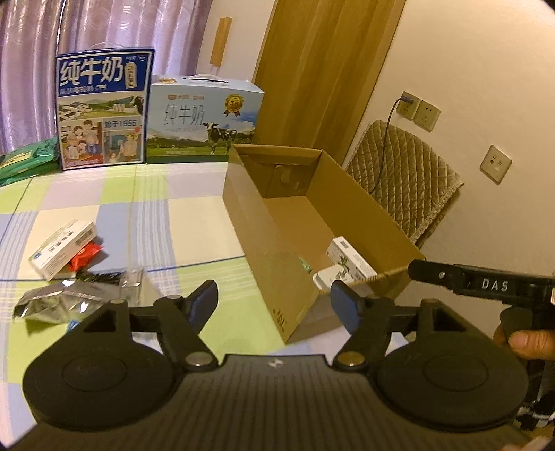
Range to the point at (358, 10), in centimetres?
61.4 cm
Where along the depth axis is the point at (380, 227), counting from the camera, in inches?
16.8 in
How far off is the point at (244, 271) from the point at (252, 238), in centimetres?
5.9 cm
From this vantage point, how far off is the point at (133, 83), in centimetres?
42.6 cm
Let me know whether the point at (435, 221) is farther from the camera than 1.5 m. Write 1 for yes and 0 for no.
0
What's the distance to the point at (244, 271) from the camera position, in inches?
16.4 in
